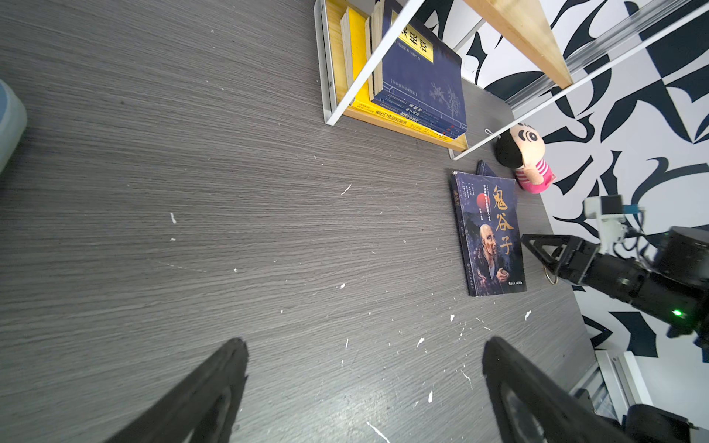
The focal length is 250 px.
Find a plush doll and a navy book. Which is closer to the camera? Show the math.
Plush doll: at (520, 150), depth ≈ 57.6 cm
Navy book: at (483, 196), depth ≈ 48.0 cm
Depths: 48.0 < 57.6
Closer: navy book
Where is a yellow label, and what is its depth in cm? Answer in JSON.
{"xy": [410, 35], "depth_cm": 36.2}
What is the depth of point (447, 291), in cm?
38.9
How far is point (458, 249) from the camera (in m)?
0.44
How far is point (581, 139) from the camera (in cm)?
71.6
